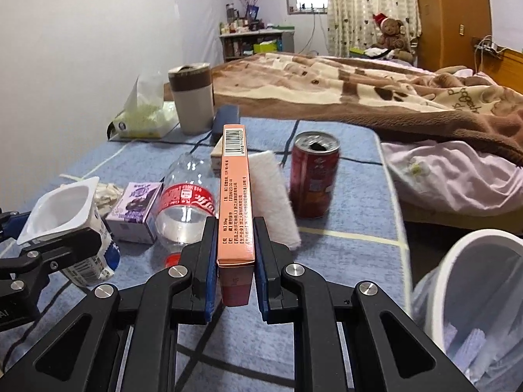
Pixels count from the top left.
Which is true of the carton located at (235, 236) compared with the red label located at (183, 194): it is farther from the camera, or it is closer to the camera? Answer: closer
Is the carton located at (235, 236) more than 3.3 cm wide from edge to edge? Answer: no
